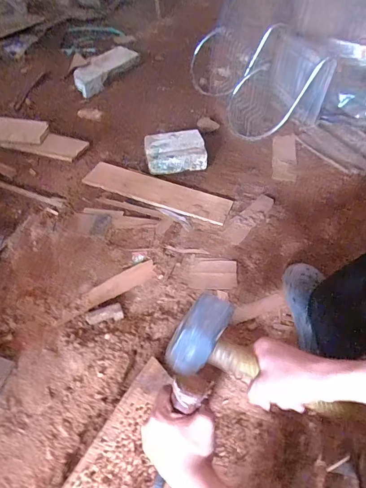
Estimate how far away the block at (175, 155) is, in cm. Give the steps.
Edge pixels: (145, 156), (206, 148)
True span ≈ 18.1 cm
Span in pixels = √((206 - 145)² + (156 - 148)²) = 62 px
Focal length ≈ 350 px
Depth = focal length · true span / span in pixels = 350 · 18.1 / 62 = 102.2 cm
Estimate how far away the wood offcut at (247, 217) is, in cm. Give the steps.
Edge pixels: (269, 196), (225, 242)
True span ≈ 16.7 cm
Span in pixels = √((269 - 225)² + (242 - 196)²) = 64 px
Depth = focal length · true span / span in pixels = 350 · 16.7 / 64 = 91.3 cm
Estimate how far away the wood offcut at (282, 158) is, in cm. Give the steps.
Edge pixels: (285, 135), (285, 181)
True span ≈ 14.6 cm
Span in pixels = 181 - 135 = 46 px
Depth = focal length · true span / span in pixels = 350 · 14.6 / 46 = 111.1 cm
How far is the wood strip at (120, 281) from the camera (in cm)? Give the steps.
Edge pixels: (85, 302), (154, 266)
True span ≈ 17.2 cm
Span in pixels = √((154 - 85)² + (302 - 266)²) = 78 px
Depth = focal length · true span / span in pixels = 350 · 17.2 / 78 = 77.2 cm
